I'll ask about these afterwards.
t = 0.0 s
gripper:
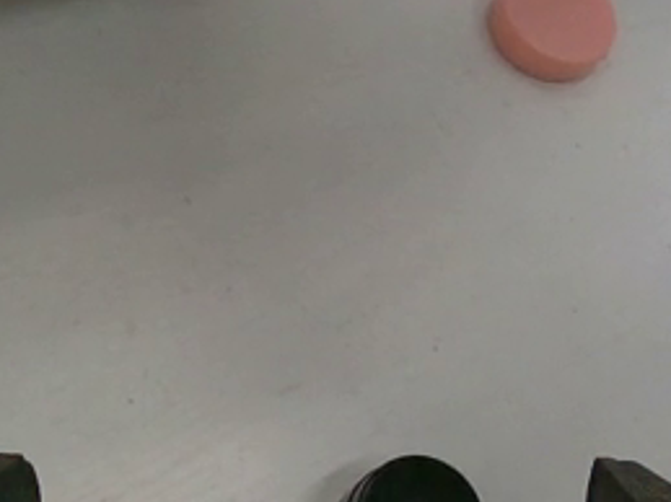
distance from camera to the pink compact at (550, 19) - 45.8 cm
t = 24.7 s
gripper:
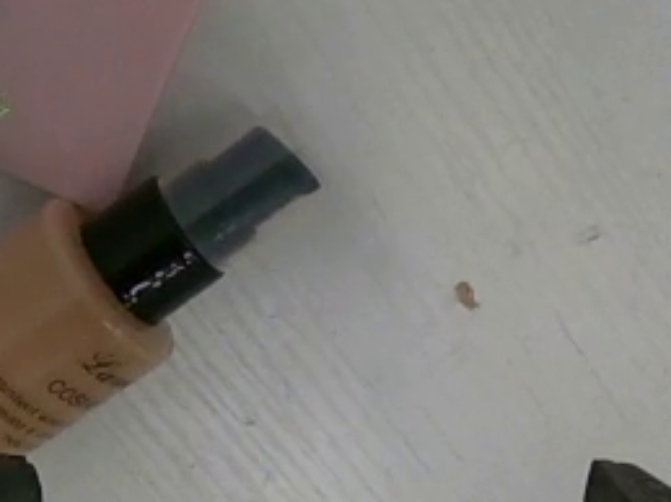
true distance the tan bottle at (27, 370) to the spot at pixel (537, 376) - 11.1 cm
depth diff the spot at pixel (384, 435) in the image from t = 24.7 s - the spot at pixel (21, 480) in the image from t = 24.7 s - 8.2 cm
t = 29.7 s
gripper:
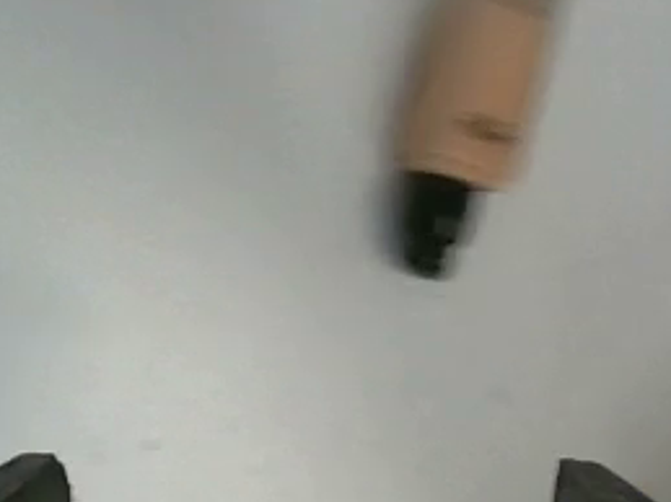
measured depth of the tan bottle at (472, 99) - 32.2 cm
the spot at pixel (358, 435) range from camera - 34.4 cm
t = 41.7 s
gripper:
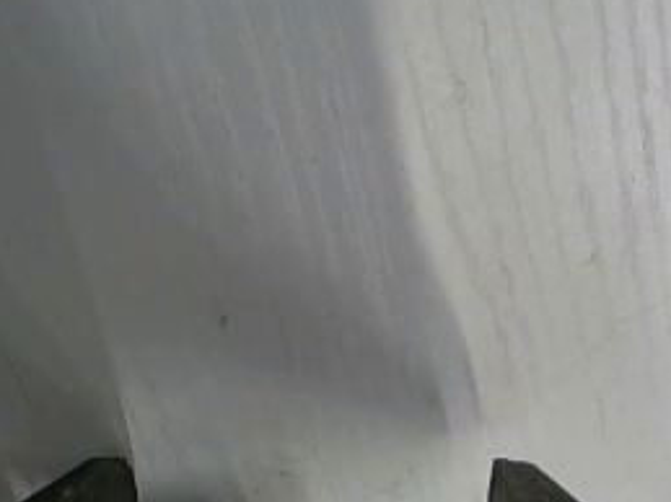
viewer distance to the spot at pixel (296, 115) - 13.2 cm
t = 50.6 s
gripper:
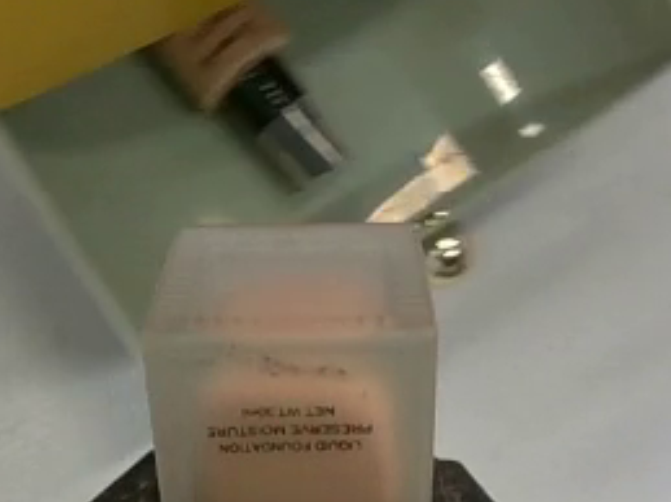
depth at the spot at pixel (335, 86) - 39.2 cm
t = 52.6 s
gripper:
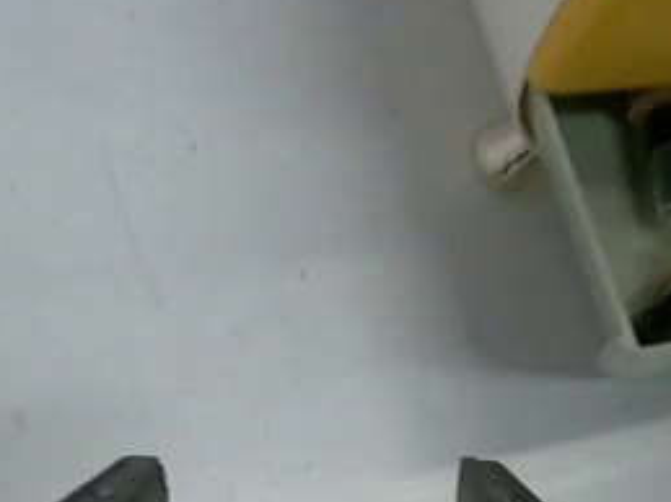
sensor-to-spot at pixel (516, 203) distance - 40.5 cm
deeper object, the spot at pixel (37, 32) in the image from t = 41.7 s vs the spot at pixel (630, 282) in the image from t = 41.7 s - the spot at pixel (630, 282) in the image from t = 41.7 s
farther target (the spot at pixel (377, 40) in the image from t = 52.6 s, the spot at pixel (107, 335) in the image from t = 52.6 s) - the spot at pixel (377, 40) in the image from t = 52.6 s
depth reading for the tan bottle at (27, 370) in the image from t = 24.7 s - 17.9 cm
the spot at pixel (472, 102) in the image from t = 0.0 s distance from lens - 44.7 cm
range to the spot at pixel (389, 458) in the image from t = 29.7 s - 35.0 cm
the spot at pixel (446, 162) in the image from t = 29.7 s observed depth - 32.0 cm
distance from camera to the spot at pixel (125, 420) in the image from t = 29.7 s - 30.9 cm
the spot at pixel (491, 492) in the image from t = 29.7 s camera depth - 36.9 cm
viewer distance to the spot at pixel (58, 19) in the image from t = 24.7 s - 19.3 cm
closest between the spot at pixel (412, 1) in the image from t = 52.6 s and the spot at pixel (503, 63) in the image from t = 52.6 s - the spot at pixel (503, 63) in the image from t = 52.6 s
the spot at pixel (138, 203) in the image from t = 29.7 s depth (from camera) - 30.9 cm
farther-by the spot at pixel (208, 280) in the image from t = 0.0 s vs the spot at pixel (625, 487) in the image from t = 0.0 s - 25.1 cm
